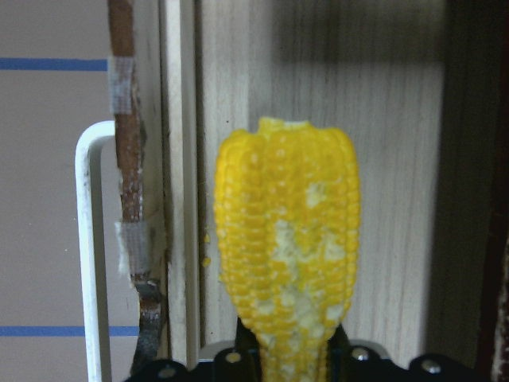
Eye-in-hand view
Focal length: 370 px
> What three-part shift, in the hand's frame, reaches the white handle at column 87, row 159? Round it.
Left: 9 cm / up: 7 cm / forward: 2 cm.
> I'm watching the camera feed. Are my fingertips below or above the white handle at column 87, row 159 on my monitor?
Below.
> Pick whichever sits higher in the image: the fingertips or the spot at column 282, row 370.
The fingertips.
